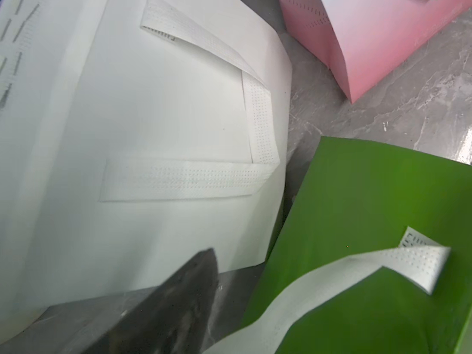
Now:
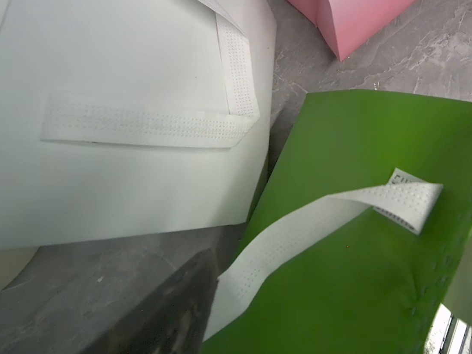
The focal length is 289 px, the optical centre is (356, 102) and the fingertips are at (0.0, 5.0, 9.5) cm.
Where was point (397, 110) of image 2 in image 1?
[406, 166]
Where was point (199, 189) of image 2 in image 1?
[224, 233]
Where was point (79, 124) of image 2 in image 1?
[132, 185]
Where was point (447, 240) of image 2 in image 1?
[455, 303]
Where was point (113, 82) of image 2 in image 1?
[157, 142]
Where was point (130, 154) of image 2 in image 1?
[169, 206]
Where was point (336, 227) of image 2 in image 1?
[356, 281]
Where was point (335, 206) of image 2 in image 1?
[354, 265]
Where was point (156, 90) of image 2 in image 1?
[191, 145]
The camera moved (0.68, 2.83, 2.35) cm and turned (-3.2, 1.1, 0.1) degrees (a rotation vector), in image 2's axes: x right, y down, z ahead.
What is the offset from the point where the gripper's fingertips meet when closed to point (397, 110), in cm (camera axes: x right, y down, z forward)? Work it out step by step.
Match in image 1: (406, 166)
Lens distortion: small, but non-square pixels can throw off triangulation
Estimated depth ≈ 18.8 cm
Right of the camera = (x − centre x) × depth ÷ focal length = (397 − 356) × 18.8 ÷ 289 = 2.7 cm
Down from the camera = (y − centre y) × depth ÷ focal length = (110 − 102) × 18.8 ÷ 289 = 0.5 cm
From the fingertips = (right, down, depth) − fingertips = (2.7, 0.5, 18.8) − (0.0, 5.0, 9.5) = (2.7, -4.5, 9.3) cm
Would the fingertips close on that exact spot? no
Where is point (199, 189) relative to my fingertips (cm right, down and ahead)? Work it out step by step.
Match in image 1: (224, 233)
Lens distortion: small
With the camera's turn undone = (224, 233) rotated by (3.2, -1.1, -0.1) degrees = (221, 215)
Shift in y = 215 − 189 = 26 px
Pixels from centre = 215 − 102 = 113 px
Depth = (focal length × move down − pixels from centre × move ahead) ÷ shift = (289 × 2.83 − 113 × 2.35) ÷ 26 = (817.87 − 265.55) ÷ 26 = 552.32 ÷ 26 = 21.2 cm
Right of the camera ≈ -11.5 cm
Down from the camera ≈ 5.9 cm
From the fingertips = (right, down, depth) − fingertips = (-11.5, 5.9, 21.2) − (0.0, 5.0, 9.5) = (-11.5, 0.9, 11.7) cm
Would the fingertips close on that exact spot? no
